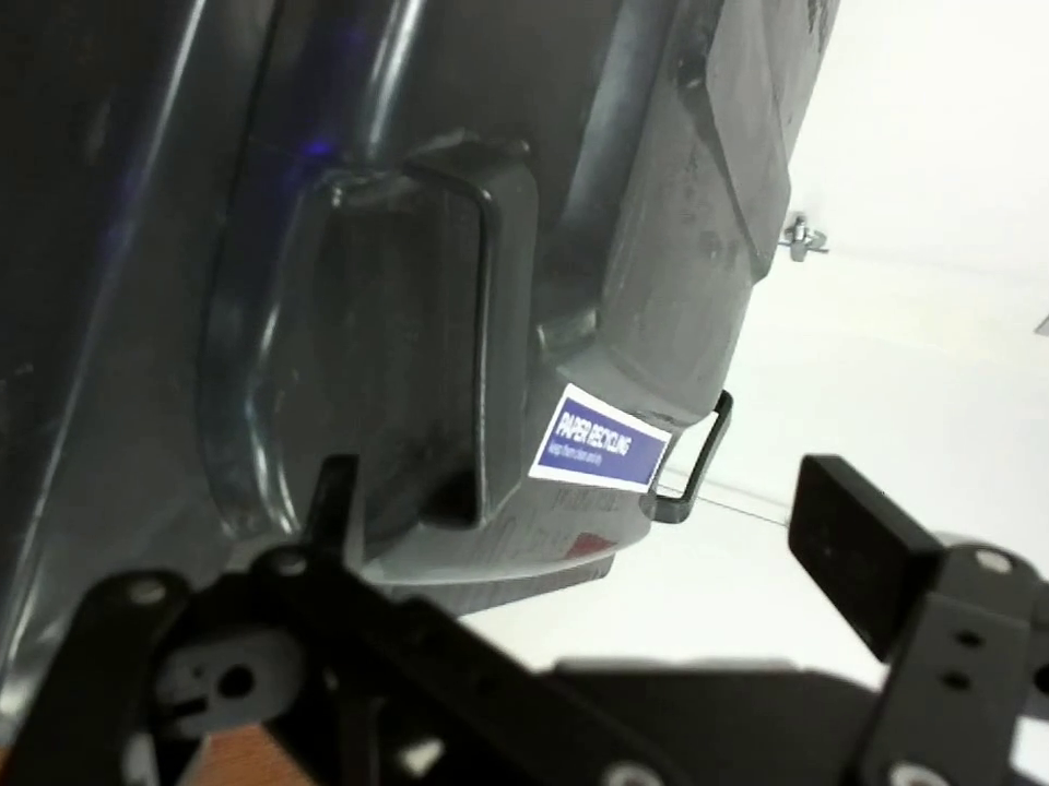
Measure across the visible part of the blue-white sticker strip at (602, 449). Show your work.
Physical size ≈ 3.3 cm
Edge pixels: (587, 485), (619, 411)
Apparent size = √((619 - 587)² + (485 - 411)²) = 81 px
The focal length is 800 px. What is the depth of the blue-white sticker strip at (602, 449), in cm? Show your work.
Distance = focal length × physical size / apparent size = 800 × 3.3 / 81 = 32.6 cm
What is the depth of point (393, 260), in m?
0.188
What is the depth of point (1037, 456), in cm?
210.0
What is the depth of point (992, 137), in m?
1.362
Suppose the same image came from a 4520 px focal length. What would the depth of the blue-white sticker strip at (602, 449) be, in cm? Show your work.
Distance = focal length × physical size / apparent size = 4520 × 3.3 / 81 = 184.1 cm
